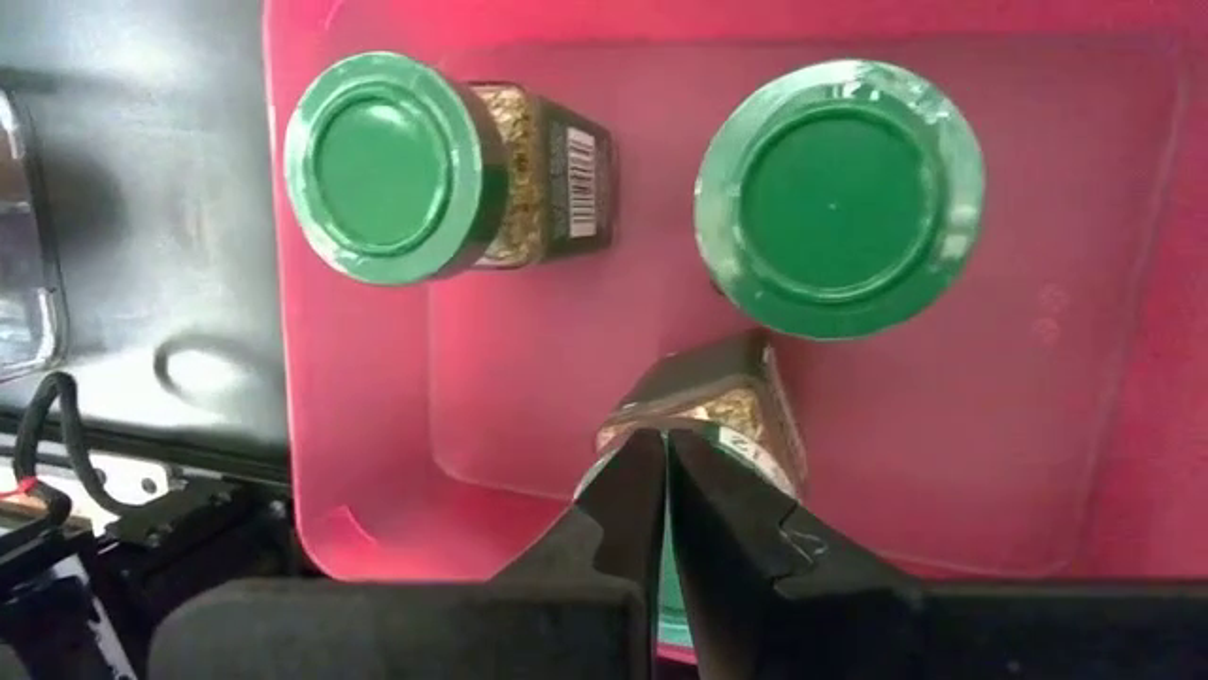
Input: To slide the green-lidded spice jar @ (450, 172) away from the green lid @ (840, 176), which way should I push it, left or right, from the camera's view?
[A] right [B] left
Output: [B]
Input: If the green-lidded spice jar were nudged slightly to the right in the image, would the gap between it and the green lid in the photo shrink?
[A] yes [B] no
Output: [A]
